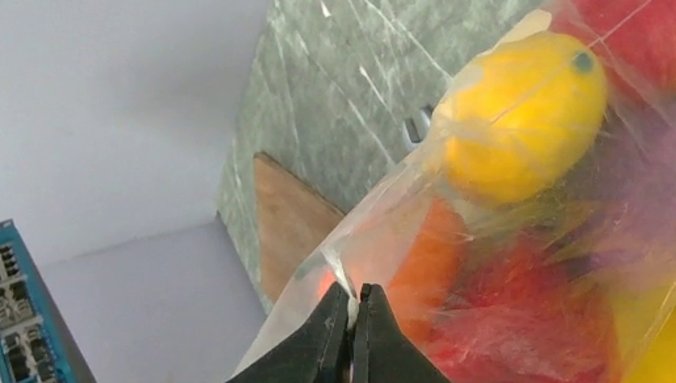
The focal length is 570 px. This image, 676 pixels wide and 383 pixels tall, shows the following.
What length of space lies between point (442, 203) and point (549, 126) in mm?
47

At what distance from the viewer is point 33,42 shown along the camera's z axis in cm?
56.1

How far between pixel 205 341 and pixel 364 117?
54.4 cm

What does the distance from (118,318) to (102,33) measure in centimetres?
48.1

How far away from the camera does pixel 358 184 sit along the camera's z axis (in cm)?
57.2

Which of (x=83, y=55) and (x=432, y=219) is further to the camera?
(x=83, y=55)

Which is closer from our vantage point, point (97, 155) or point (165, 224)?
point (97, 155)

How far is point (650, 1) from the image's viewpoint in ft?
0.703

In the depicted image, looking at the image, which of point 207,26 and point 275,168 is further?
point 275,168

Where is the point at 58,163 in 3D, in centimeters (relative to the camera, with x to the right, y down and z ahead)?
(-34.1, -3.3, 72.1)

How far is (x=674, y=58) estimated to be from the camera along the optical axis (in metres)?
0.209

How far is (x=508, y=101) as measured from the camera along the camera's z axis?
196mm

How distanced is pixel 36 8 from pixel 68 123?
17.0 cm

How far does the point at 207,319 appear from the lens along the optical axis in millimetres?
935

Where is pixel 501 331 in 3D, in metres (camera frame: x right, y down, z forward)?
(0.055, 0.047, 0.185)

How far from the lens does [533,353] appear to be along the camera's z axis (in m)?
0.189

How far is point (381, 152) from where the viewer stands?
0.523 m

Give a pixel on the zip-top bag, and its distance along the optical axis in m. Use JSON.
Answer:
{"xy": [653, 210], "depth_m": 0.203}
